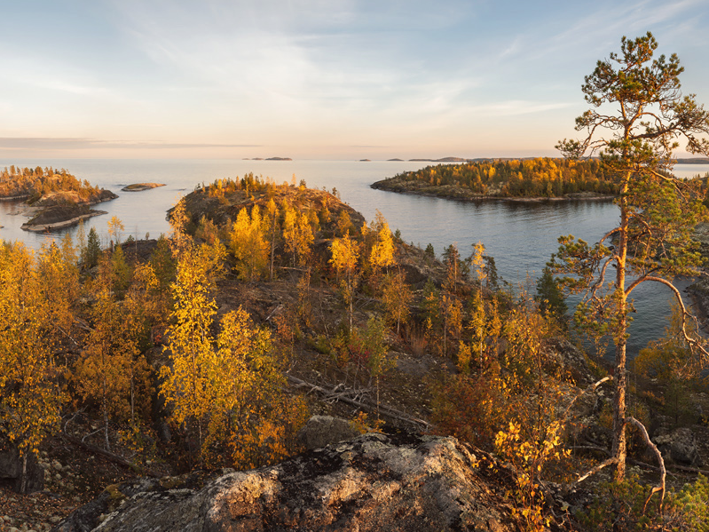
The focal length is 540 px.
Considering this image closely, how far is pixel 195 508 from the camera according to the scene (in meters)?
10.4

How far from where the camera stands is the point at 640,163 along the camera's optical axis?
36.1ft

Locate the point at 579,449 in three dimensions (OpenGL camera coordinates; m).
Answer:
(12.29, -9.99, -27.92)

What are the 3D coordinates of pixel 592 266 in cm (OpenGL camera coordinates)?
(547, -3, -1191)

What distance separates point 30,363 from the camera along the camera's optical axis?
60.6 ft

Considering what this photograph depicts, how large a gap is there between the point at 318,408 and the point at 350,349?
26.3 feet

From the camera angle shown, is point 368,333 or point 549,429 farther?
point 368,333

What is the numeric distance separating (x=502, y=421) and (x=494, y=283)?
40.9 meters

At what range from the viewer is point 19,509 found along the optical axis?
1810cm

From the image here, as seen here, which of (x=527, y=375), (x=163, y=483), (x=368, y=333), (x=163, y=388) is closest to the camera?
(x=163, y=483)

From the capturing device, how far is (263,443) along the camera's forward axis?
16515mm

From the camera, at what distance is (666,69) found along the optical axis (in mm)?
10614

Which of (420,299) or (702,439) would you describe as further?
(420,299)

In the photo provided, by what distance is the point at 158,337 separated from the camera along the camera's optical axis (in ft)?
98.2

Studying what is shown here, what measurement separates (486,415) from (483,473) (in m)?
8.68

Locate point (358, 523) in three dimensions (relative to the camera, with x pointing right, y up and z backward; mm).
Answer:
(124, -4429, -9153)

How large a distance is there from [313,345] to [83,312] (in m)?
14.5

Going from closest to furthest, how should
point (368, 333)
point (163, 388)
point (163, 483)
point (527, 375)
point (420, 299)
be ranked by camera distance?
1. point (163, 483)
2. point (163, 388)
3. point (527, 375)
4. point (368, 333)
5. point (420, 299)

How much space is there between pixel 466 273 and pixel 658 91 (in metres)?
57.2

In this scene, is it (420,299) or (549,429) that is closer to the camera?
(549,429)

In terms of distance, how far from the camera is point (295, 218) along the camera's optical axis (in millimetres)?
77362

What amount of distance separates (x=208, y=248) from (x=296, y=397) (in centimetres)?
2068

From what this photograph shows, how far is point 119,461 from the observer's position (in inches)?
868
